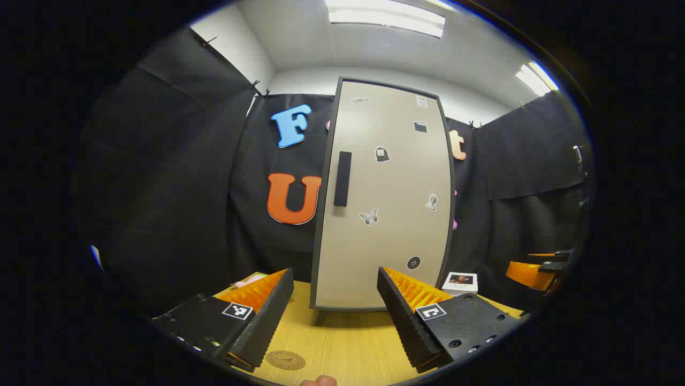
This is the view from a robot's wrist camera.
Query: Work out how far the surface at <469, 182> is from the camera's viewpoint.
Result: 927 mm
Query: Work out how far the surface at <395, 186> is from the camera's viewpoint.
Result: 421 mm
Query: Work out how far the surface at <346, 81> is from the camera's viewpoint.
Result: 488 mm
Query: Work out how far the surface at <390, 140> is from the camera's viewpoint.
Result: 438 mm
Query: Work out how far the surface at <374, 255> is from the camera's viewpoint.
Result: 400 mm
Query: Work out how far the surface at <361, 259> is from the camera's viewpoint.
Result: 398 mm
